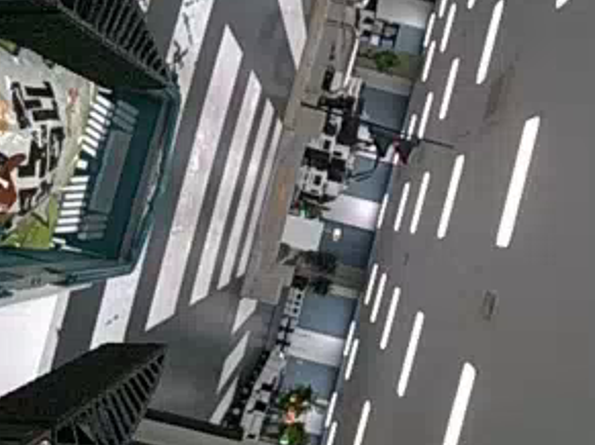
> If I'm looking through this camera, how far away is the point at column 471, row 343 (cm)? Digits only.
421.5
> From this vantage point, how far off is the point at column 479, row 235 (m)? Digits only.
4.812
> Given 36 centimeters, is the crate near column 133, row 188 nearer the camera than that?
no
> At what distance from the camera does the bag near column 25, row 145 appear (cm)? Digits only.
34.7
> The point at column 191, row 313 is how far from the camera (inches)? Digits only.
169.1
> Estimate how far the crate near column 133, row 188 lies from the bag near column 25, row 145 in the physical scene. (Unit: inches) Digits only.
5.5
